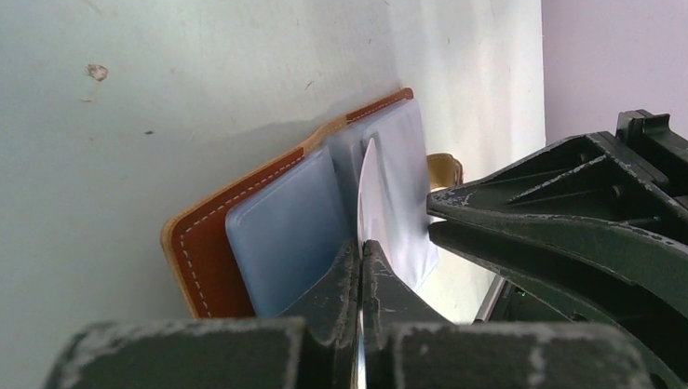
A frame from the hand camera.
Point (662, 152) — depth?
~14 centimetres.
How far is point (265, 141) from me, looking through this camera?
~14 centimetres.
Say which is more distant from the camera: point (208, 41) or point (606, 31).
Point (606, 31).
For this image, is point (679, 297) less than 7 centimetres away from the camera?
Nope.
